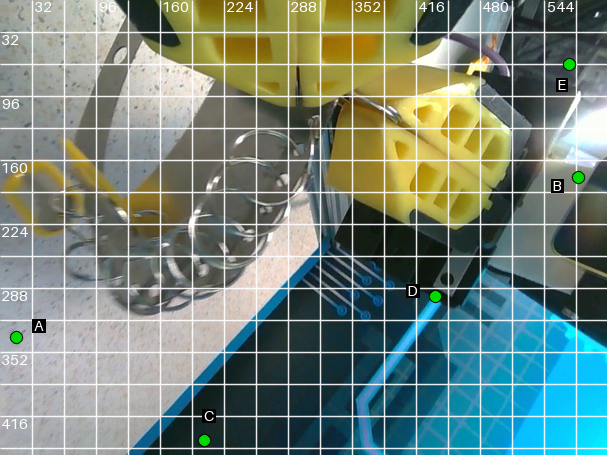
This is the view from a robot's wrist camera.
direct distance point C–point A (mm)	409
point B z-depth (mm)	148
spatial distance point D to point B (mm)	76
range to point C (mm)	591
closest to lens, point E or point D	point D
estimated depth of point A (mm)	282
